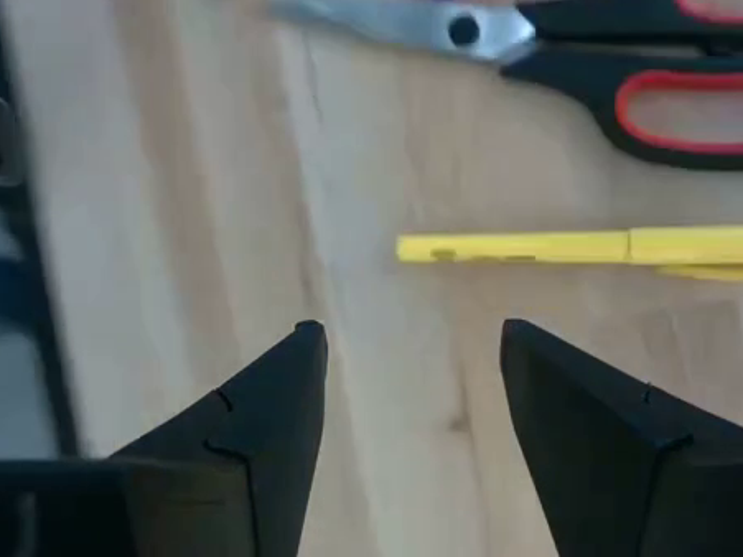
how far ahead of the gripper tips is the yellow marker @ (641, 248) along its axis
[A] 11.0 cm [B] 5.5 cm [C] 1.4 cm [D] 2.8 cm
B
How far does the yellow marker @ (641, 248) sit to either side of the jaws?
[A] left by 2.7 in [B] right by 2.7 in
B
